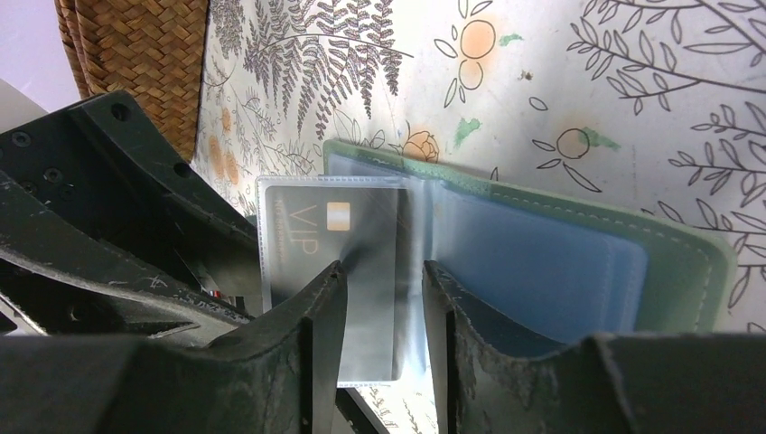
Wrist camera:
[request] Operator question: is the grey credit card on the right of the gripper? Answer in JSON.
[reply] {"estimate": false}
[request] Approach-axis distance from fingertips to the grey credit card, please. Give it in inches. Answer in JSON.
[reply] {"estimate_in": 0.4}
